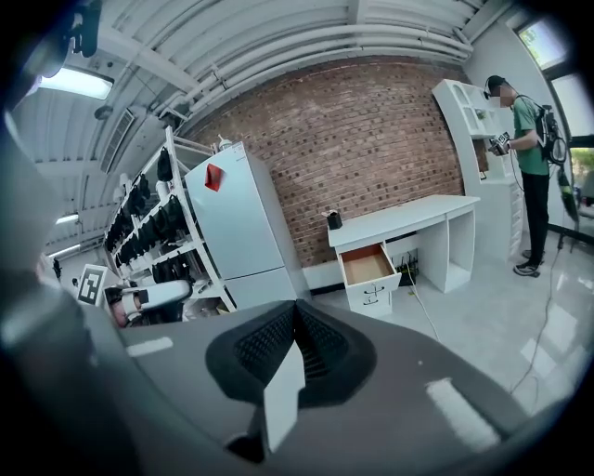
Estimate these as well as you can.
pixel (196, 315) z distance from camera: 1124 millimetres
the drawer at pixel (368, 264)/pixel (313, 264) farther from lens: pixel (313, 264)
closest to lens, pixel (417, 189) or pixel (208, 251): pixel (208, 251)
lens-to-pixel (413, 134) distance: 1040 millimetres
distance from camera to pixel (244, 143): 1335 millimetres
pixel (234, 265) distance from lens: 938 millimetres
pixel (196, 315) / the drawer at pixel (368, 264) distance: 1660 millimetres
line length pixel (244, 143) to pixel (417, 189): 1905 millimetres
